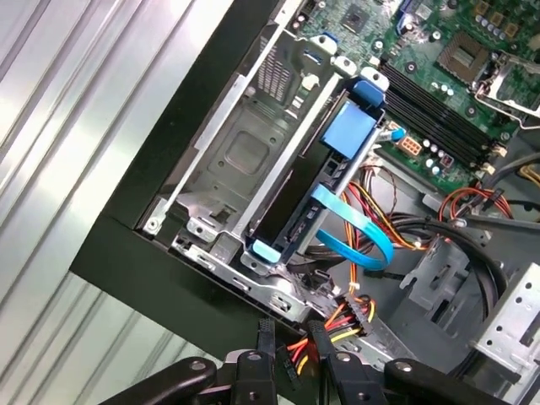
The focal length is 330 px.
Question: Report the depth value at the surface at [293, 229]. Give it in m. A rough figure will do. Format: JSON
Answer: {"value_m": 0.19}

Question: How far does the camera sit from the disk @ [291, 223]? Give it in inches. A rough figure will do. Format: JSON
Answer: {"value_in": 8}

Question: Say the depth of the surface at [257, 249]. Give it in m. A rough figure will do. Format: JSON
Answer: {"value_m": 0.18}

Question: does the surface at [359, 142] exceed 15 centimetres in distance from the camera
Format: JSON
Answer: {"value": true}

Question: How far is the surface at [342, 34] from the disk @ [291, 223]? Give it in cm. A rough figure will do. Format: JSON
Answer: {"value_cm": 23}

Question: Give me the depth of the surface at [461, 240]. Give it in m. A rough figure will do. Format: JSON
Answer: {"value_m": 0.27}

